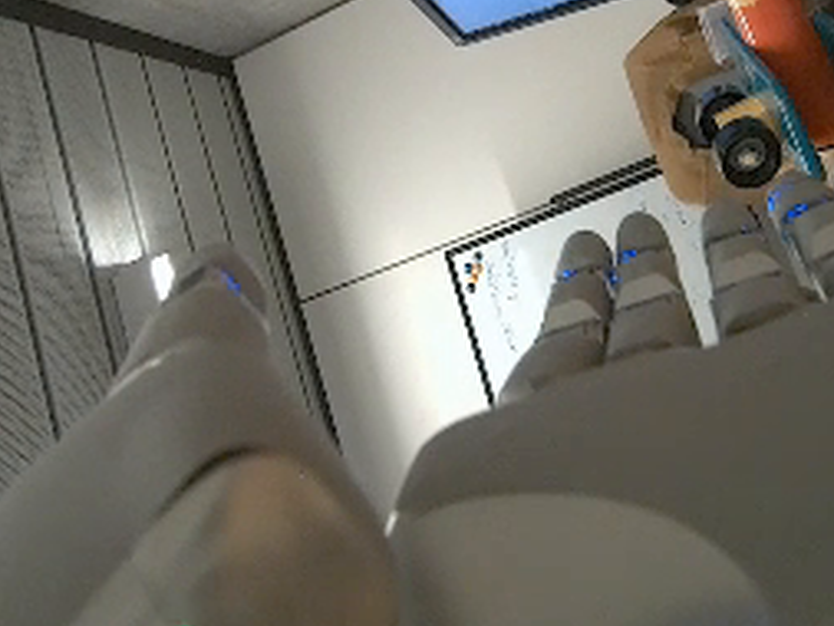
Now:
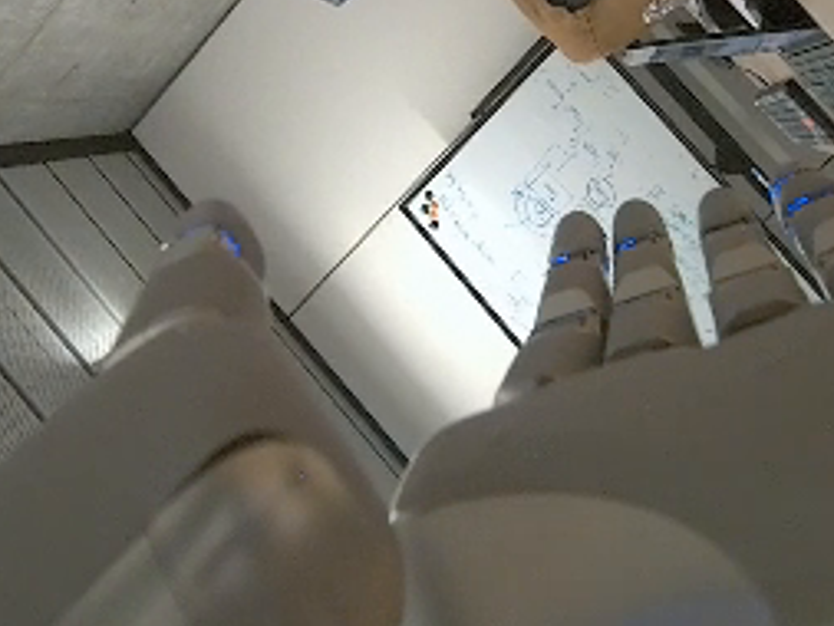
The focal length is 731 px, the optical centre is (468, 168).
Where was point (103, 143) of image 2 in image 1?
[203, 59]
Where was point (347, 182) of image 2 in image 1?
[405, 207]
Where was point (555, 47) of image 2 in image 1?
[661, 173]
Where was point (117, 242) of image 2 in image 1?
[173, 157]
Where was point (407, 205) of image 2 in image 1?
[452, 256]
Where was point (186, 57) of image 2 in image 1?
[308, 15]
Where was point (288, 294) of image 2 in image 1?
[311, 282]
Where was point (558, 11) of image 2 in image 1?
[680, 141]
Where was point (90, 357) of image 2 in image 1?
[98, 258]
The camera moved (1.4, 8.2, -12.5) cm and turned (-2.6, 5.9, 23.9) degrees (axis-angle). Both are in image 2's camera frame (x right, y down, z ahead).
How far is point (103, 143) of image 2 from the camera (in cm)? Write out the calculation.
Same point in image 1: (203, 59)
Lens distortion: small, but non-square pixels can throw off triangulation
Depth: about 257.9 cm
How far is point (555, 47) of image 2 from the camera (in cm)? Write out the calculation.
Same point in image 1: (661, 173)
Lens distortion: small, but non-square pixels can throw off triangulation
Depth: about 222.0 cm
